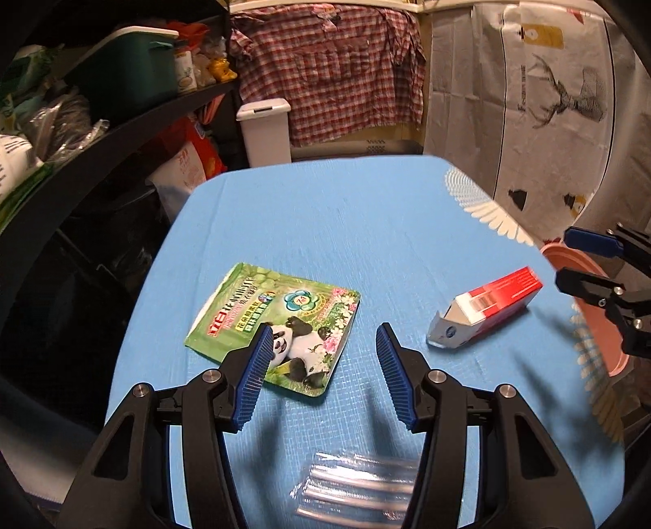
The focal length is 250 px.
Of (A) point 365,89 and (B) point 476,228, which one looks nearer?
(B) point 476,228

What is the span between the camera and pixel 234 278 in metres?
0.221

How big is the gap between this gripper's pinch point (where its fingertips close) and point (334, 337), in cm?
3.2

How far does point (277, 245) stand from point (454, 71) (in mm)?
919

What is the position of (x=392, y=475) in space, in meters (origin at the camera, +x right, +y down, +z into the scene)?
(0.040, 0.126, 0.106)

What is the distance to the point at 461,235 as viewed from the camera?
258 millimetres

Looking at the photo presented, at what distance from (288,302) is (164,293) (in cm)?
13.4

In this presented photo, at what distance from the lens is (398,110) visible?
0.960 m

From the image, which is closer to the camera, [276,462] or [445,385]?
[445,385]

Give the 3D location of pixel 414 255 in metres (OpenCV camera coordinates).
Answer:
(0.088, -0.009, 0.239)

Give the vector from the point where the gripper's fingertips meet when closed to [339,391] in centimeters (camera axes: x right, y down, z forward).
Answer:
(0.9, 4.9, 2.1)

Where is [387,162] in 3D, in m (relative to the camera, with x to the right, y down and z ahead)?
(0.105, -0.174, 0.394)

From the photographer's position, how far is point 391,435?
0.418 ft

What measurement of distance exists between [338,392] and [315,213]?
8.00 inches

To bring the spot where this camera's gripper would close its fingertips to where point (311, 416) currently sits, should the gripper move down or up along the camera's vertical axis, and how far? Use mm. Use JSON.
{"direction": "down", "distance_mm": 62}

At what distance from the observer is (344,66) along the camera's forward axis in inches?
31.87

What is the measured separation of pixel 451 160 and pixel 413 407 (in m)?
0.980

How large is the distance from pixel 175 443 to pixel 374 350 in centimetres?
16.2

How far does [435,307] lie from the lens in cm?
19.5

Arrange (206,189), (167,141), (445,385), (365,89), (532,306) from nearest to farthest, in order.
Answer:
(445,385)
(532,306)
(206,189)
(167,141)
(365,89)

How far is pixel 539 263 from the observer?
218 mm

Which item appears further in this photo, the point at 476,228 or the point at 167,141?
the point at 167,141

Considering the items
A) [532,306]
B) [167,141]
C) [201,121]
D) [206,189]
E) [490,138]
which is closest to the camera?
[532,306]

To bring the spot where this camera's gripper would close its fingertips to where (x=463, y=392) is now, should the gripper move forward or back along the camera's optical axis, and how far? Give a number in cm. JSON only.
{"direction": "back", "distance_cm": 6.6}

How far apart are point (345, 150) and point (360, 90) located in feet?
1.098

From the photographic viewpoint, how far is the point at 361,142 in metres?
1.148

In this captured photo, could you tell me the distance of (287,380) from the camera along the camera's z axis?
143 mm
